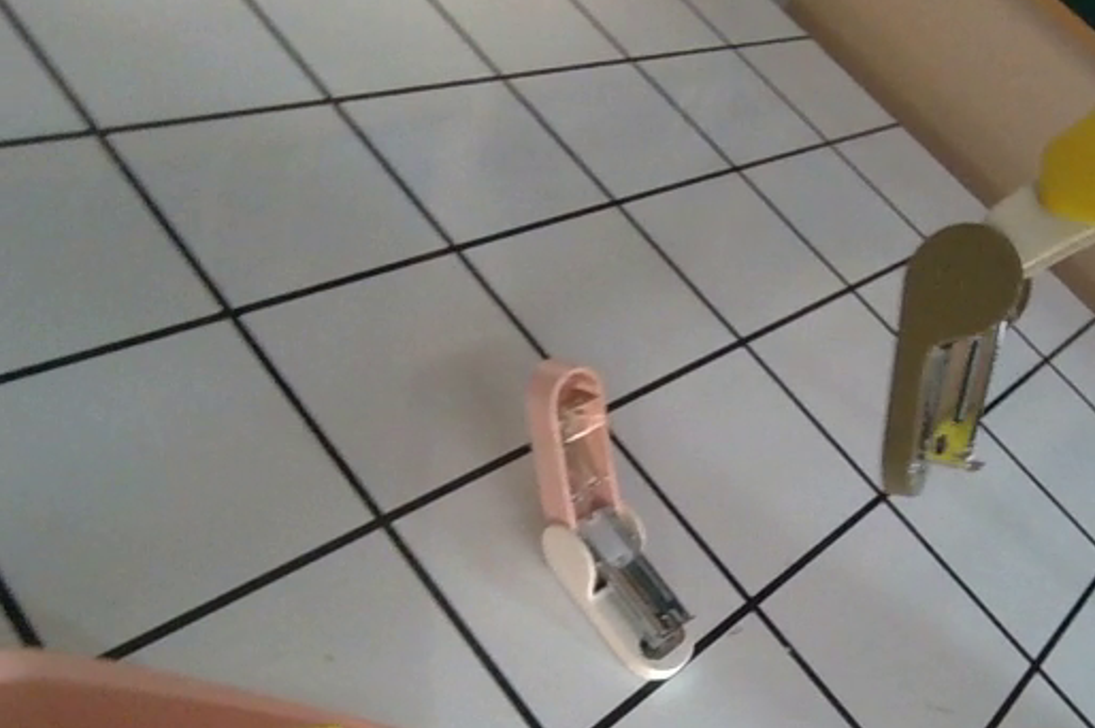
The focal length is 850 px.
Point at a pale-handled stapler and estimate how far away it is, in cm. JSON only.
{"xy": [595, 533], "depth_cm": 29.0}
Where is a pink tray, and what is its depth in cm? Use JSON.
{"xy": [84, 724], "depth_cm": 21.0}
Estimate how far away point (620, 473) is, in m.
0.339
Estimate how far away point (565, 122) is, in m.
0.455
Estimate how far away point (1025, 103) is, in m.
0.618
